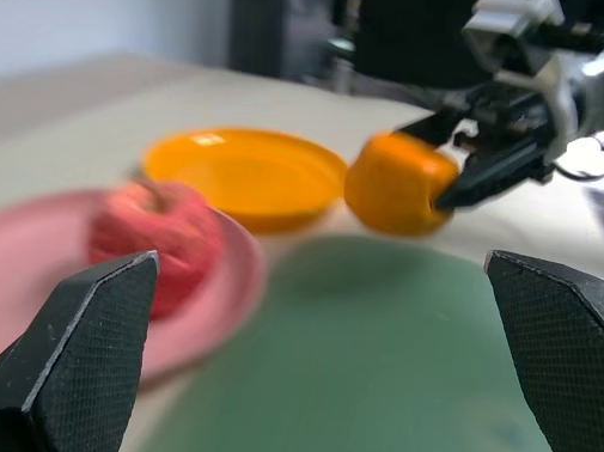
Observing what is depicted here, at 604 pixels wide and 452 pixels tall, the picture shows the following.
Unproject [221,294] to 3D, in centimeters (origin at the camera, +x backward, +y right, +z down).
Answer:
(-28.9, -4.9, 4.3)

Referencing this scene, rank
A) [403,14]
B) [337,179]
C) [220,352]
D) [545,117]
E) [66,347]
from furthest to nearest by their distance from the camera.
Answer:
[403,14] → [337,179] → [545,117] → [220,352] → [66,347]

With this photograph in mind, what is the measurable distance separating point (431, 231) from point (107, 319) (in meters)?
0.255

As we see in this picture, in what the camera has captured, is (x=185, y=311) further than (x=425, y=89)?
No

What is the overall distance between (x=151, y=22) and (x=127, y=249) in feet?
2.748

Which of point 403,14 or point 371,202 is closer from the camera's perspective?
point 371,202

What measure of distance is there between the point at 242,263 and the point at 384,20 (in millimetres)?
727

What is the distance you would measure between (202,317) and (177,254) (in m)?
0.043

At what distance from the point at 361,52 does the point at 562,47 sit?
0.678 meters

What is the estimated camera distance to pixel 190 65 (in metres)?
0.857

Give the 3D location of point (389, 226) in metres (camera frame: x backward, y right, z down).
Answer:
(-0.305, 0.056, 0.001)

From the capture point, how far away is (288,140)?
0.522 meters

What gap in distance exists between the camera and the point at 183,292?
0.264 m

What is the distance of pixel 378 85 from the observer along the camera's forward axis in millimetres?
924

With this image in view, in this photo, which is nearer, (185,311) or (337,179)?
(185,311)

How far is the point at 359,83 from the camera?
0.933m

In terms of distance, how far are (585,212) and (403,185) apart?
31.1 cm

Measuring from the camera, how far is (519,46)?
27.9 cm

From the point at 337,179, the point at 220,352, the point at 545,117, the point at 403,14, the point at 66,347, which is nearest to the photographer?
the point at 66,347

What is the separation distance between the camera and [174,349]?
0.803 ft

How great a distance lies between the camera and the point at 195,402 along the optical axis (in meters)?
0.223

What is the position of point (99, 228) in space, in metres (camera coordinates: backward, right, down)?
(-0.247, -0.108, 0.002)

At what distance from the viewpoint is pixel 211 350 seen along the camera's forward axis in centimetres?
25.4
